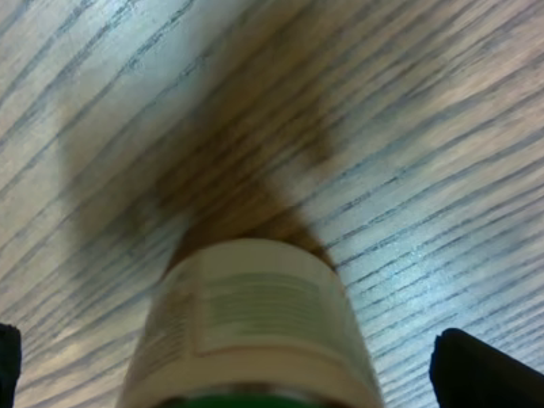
Estimate how far the spot at (297, 202) lies from the spot at (295, 270) in the physical scene. In inches, please.
=> around 0.9 inches
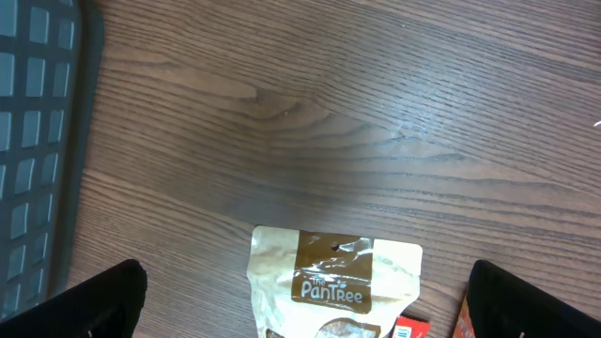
Estimate how far the spot at (378, 174) lies from the spot at (57, 125) in the physical scene. In inches, please.
=> around 10.5 inches
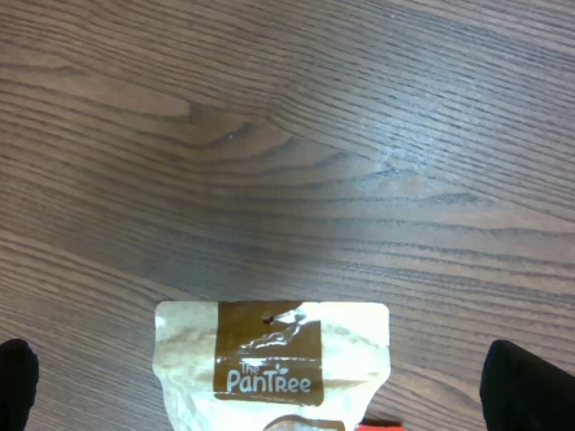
Estimate how far the spot at (510, 430) lies from the spot at (287, 351) in the physical scene. In inches, please.
=> around 8.0 inches
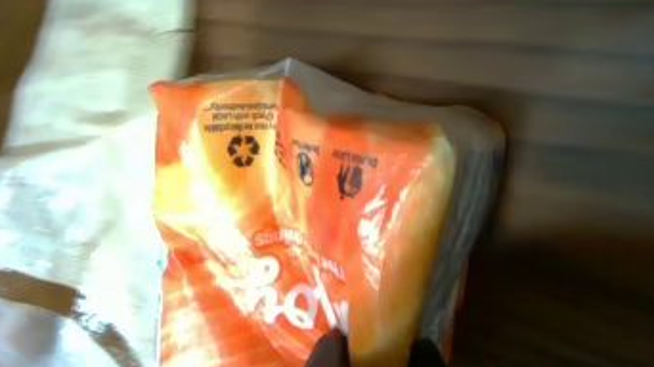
Estimate how far the spot at (526, 153) lies from the spot at (320, 260) in the physical scene. In inches, please.
=> around 1.3 inches
